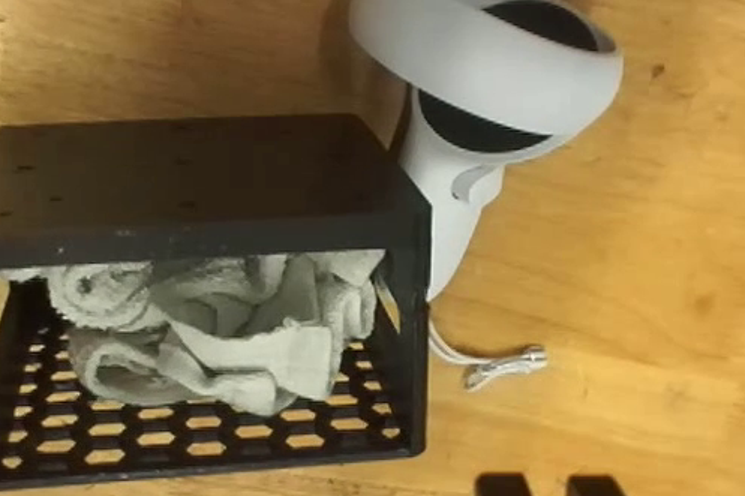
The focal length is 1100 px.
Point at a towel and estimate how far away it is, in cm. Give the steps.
Pixel: (212, 327)
Edge pixels: (70, 344), (372, 329)
Size in pixels = sqrt((372 - 70)**2 + (344 - 329)**2) = 302 px
Actual size ~ 9.7 cm
Distance = focal length * actual size / size in pixels = 1100 * 9.7 / 302 = 35.3 cm
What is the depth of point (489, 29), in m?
0.329
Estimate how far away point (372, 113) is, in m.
0.422
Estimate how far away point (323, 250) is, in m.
0.302
